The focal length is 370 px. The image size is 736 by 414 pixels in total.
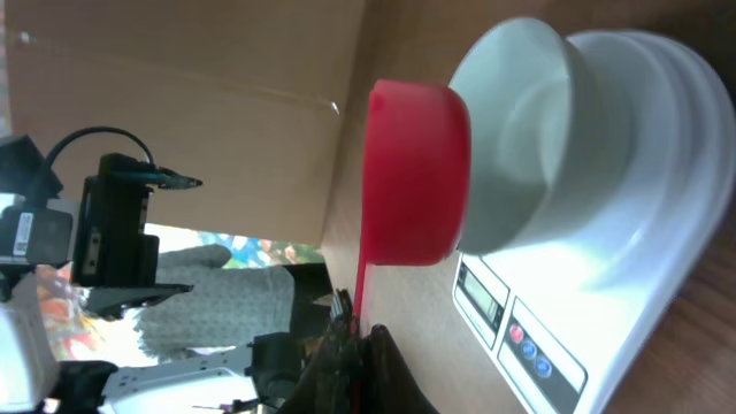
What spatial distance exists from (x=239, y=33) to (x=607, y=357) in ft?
3.14

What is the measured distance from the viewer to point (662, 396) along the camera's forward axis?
0.17 meters

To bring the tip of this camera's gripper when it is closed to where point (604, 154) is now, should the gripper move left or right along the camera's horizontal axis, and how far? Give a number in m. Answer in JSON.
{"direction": "right", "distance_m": 0.098}

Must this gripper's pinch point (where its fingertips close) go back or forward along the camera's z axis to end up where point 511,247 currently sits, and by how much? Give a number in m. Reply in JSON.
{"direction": "forward", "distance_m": 0.073}

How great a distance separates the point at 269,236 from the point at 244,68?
0.46m

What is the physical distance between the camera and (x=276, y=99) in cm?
95.2

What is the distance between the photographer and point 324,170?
3.413 feet

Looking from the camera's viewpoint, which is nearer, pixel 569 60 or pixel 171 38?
pixel 569 60

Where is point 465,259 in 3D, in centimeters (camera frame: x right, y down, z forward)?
(8.4, 4.4, 31.4)

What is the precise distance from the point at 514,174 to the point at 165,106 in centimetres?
92.7

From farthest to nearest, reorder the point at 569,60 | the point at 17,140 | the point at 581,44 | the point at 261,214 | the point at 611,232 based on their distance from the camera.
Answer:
the point at 261,214 → the point at 17,140 → the point at 581,44 → the point at 611,232 → the point at 569,60

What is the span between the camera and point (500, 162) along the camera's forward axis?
0.24 metres

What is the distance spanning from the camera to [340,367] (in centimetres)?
7.0

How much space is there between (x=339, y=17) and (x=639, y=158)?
35.18 inches

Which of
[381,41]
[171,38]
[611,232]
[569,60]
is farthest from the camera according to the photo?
[171,38]

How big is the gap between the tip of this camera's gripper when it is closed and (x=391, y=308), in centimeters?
43.7

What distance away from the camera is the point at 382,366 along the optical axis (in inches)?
2.72

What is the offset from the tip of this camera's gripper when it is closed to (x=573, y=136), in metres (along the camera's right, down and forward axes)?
(0.079, -0.061, 0.045)

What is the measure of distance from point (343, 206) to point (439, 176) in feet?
2.56

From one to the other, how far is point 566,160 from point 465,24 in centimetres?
32.7

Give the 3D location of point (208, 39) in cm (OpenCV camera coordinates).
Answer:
(-37.2, -39.7, 88.2)

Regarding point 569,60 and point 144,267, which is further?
point 144,267

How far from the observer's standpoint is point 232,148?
97.5cm

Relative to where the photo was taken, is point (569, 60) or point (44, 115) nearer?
point (569, 60)

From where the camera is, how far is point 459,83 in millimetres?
230

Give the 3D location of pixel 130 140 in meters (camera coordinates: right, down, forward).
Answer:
(-0.577, -0.161, 0.912)

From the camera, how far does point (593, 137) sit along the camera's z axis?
0.15m
